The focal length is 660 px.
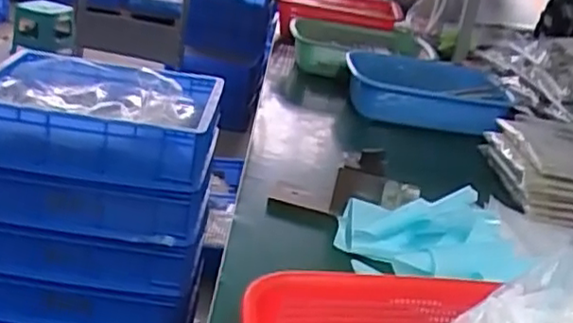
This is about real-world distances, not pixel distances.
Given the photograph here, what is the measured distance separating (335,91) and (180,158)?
0.374m

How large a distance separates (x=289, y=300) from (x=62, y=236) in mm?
697

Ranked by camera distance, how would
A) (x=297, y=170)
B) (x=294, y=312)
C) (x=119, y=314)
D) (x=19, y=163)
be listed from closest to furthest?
(x=294, y=312) → (x=297, y=170) → (x=19, y=163) → (x=119, y=314)

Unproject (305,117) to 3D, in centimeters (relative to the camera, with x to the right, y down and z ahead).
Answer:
(3.2, -7.3, 110.3)

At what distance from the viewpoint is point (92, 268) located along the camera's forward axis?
3.708 ft

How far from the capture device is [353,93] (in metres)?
1.191

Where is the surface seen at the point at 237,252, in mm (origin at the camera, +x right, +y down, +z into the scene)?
(-50, 93, 674)

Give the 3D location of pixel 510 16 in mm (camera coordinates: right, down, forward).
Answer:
(583, -378, 1744)

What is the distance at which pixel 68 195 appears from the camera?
108.3cm

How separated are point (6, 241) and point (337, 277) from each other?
0.784 m

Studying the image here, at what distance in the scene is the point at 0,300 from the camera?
46.04 inches

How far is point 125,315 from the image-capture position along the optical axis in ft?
3.860

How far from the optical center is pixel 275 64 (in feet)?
4.856

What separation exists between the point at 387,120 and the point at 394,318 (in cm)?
62.9

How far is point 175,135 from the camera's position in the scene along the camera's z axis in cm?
104.4

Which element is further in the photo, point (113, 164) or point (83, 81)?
point (83, 81)

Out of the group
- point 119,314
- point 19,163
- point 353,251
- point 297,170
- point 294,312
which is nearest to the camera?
point 294,312

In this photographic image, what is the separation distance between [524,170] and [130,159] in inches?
23.29

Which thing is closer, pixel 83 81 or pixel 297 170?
pixel 297 170

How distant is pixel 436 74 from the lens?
1.205 m

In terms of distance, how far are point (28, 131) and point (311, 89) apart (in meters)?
0.534

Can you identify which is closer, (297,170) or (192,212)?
(297,170)

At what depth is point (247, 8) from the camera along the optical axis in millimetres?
2869
